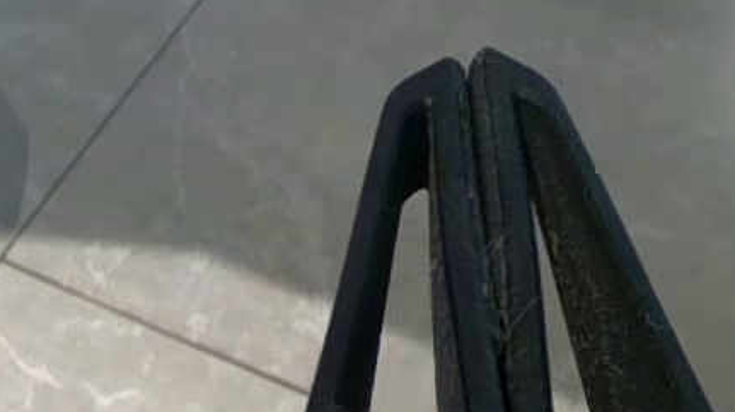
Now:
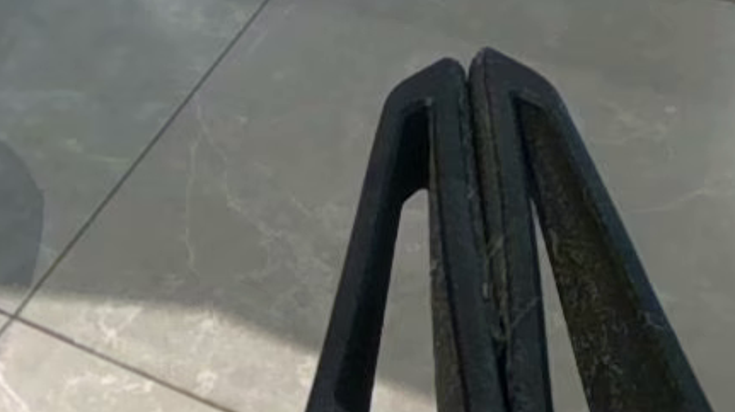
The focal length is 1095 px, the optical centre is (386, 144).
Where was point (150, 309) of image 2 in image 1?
[139, 251]
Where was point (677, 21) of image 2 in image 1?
out of view
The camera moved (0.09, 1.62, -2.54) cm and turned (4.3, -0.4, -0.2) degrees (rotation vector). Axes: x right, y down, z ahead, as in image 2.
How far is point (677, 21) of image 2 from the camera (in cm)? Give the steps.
Same point in image 1: out of view, so can't triangulate
Estimated depth ≈ 109.3 cm
